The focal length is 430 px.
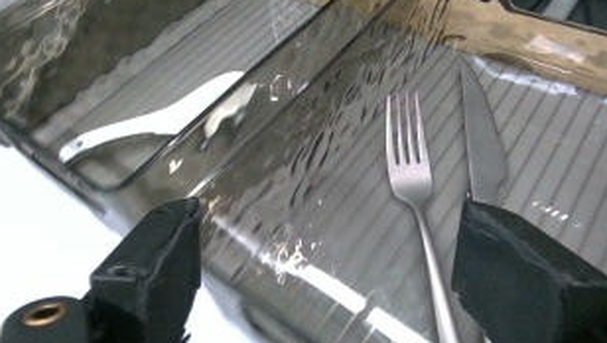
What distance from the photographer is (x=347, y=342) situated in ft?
0.637

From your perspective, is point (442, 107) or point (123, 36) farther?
point (123, 36)

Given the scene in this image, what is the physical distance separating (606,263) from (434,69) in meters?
0.158

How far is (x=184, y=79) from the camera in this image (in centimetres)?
31.9

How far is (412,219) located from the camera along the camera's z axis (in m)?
0.230

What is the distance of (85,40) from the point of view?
28.6 cm

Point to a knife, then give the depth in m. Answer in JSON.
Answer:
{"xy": [481, 144], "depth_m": 0.259}

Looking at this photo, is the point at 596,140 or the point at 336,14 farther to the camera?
the point at 596,140

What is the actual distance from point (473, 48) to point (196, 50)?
20.7cm

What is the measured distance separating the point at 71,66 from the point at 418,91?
23.2 centimetres

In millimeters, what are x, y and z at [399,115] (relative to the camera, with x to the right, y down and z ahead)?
(60, -35, 277)

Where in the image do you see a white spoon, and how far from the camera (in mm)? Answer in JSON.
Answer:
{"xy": [164, 123], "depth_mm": 273}

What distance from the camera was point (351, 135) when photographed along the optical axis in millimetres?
267

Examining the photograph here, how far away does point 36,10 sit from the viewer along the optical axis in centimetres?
26.4

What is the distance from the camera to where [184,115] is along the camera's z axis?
273mm

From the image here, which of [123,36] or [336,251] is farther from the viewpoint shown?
[123,36]

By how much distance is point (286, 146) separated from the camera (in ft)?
0.713

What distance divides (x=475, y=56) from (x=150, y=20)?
23.8 cm

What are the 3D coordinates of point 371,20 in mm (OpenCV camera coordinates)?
(36, -80, 235)

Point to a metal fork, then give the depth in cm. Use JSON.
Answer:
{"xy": [408, 170], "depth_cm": 24.9}
